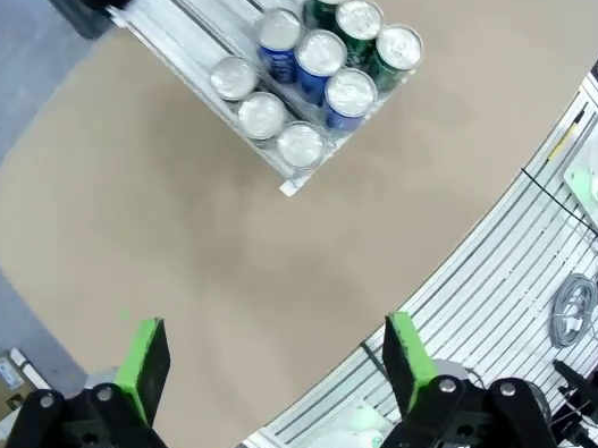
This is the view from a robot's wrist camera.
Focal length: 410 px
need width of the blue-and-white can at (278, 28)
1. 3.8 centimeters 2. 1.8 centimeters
1
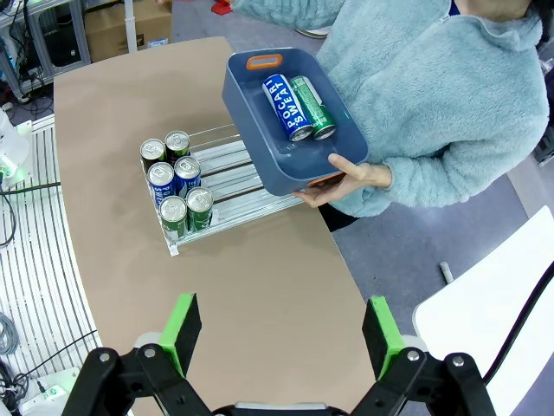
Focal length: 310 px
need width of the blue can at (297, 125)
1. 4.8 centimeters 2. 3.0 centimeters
1
